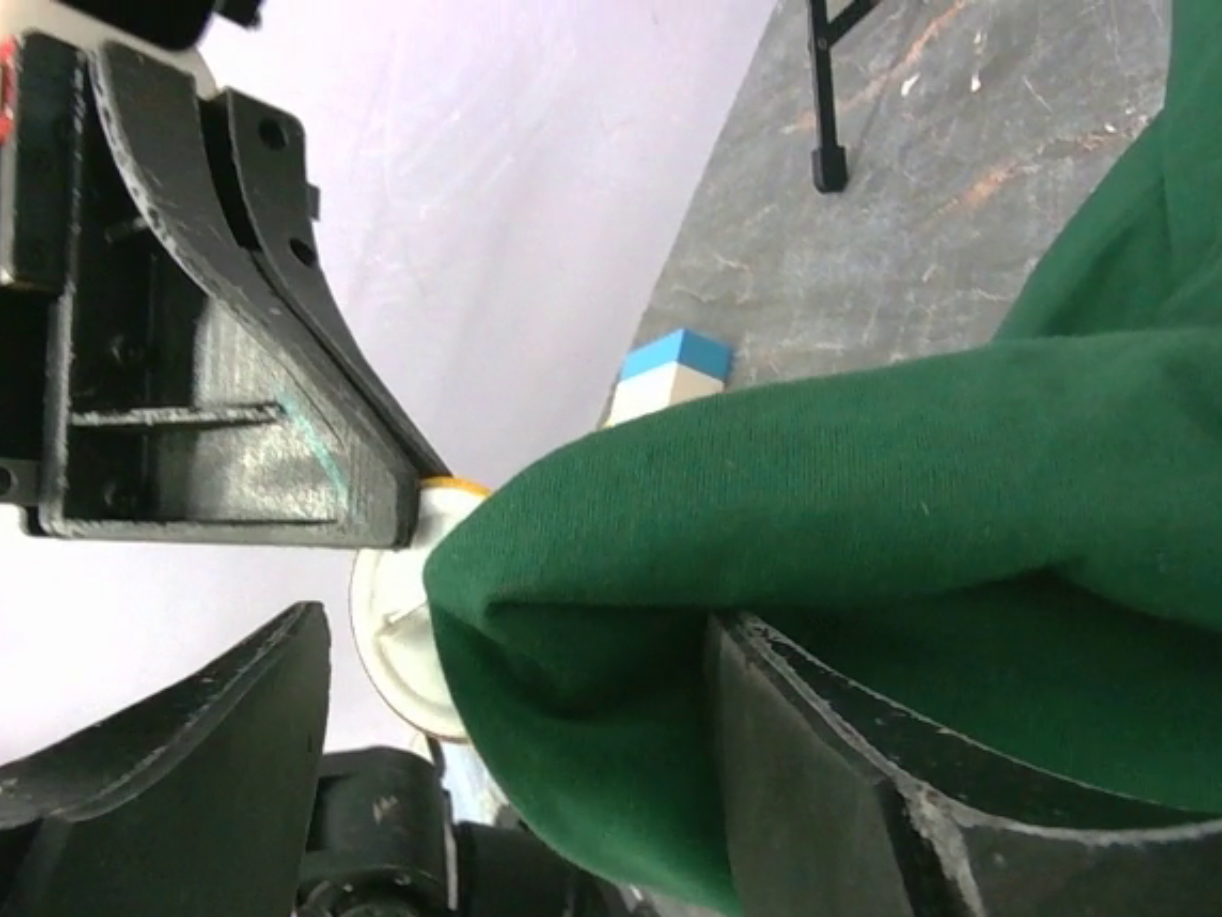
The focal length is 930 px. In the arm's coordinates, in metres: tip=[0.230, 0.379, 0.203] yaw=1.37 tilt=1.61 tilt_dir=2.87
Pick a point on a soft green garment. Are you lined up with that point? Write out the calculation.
Soft green garment: pixel (1077, 524)
Where the gripper would land if lowered straight down: (1220, 848)
Offset right in the image ≈ 0.064 m (as if seen from straight overhead; perspective puts the point's pixel left of the landing spot)
Offset up in the image ≈ -0.009 m (as if seen from straight overhead; perspective puts the point's pixel above the landing spot)
Image right, in the arm's axes = (cos(yaw), sin(yaw)) = (cos(1.37), sin(1.37)) = (0.199, 0.980)
Image up, in the arm's axes = (-sin(yaw), cos(yaw)) = (-0.980, 0.199)
Move = offset right · image right + offset up · image up = 0.064 · (0.199, 0.980) + (-0.009) · (-0.980, 0.199) = (0.022, 0.061) m
Goal = tip + move = (0.230, 0.379) + (0.022, 0.061) = (0.252, 0.440) m
Length of the move = √(0.022² + 0.061²) = 0.065 m
Lined up (within 0.02 m)? 0.065 ≥ 0.02, so no
